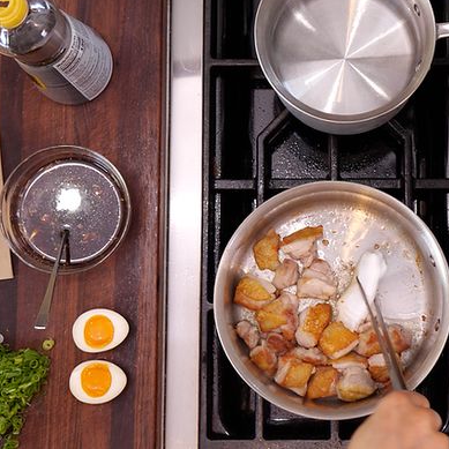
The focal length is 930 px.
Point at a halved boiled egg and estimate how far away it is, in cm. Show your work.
Position in the image: (96, 381)
Endpoints: (69, 384), (126, 379)
Apparent size = √((126 − 69)² + (384 − 379)²) = 57 px
Physical size ≈ 5.2 cm
Depth = focal length × physical size / apparent size = 930 × 5.2 / 57 = 84.8 cm
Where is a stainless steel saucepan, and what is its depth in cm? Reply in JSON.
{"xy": [401, 285], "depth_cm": 90.5}
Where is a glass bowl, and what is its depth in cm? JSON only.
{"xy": [65, 207], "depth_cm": 88.4}
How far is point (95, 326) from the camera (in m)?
0.855
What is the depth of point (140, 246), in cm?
88.2
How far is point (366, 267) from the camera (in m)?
0.889
